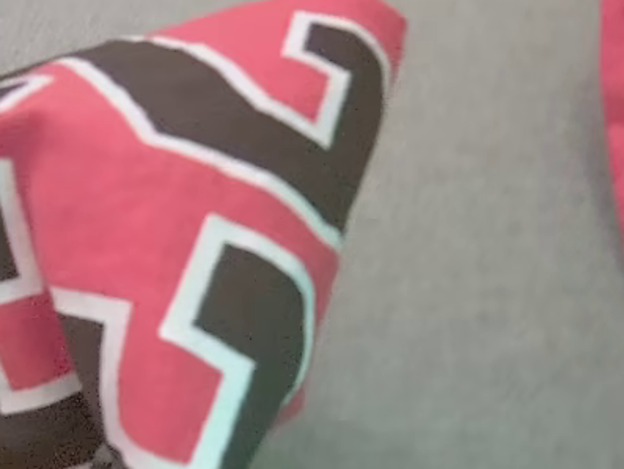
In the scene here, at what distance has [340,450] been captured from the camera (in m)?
0.16

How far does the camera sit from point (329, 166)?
0.10 m

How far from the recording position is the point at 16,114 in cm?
9.5

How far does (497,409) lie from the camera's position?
0.17 m

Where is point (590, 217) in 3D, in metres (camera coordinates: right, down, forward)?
(0.070, -0.003, 0.220)

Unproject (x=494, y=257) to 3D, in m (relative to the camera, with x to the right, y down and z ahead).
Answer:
(0.044, 0.007, 0.206)

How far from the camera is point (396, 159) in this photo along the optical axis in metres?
0.23

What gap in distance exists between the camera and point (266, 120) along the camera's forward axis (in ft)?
0.33

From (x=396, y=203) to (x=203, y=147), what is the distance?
12.7cm

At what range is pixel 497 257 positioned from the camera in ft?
0.68

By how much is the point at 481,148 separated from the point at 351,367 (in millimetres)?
85

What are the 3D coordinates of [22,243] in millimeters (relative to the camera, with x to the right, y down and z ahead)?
(-36, 0, 94)

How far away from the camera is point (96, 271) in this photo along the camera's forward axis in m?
0.09

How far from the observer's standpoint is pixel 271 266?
8.8cm

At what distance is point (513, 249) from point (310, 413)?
0.236 feet

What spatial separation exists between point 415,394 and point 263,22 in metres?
0.09
